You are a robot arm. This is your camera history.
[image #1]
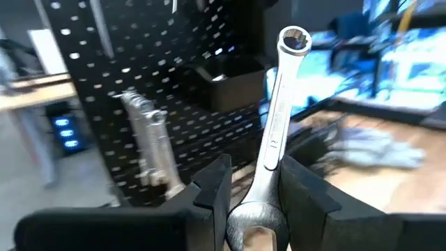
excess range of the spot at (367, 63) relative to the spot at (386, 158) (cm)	242.1
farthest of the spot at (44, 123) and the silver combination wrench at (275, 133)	spot at (44, 123)
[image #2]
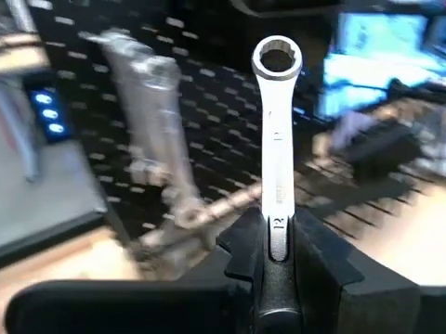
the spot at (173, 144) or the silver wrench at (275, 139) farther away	spot at (173, 144)
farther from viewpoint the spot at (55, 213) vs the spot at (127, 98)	spot at (55, 213)
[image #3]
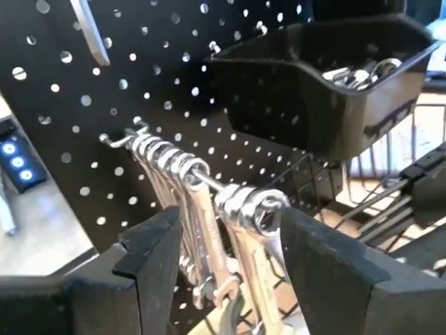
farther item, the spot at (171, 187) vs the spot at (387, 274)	spot at (171, 187)
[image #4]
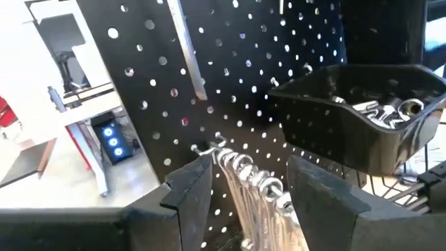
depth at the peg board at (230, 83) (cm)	20.6
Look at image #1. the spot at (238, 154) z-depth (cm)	47.0
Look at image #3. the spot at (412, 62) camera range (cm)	16.5
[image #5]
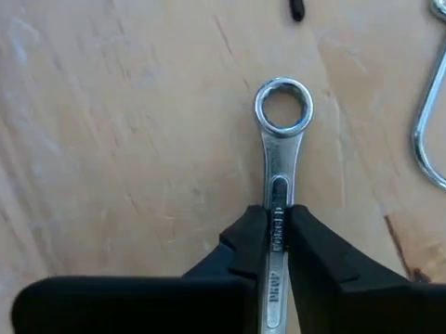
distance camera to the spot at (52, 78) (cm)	11.1
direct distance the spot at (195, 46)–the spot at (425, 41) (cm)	7.8
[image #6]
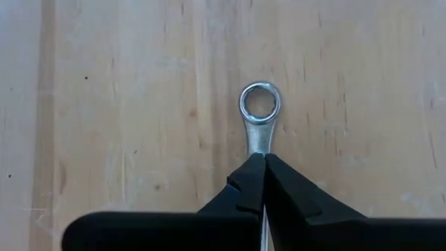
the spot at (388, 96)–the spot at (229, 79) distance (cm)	7.3
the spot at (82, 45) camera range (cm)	14.7
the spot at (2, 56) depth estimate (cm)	16.0
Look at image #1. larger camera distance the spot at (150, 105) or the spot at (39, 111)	spot at (39, 111)
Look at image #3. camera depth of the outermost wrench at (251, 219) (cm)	11.4
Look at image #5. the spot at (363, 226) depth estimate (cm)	10.4
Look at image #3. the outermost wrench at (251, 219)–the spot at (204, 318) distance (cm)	22.7
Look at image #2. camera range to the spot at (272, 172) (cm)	9.9
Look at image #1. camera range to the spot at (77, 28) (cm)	24.9
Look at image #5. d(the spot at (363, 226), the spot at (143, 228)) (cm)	7.9
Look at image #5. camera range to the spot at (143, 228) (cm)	11.1
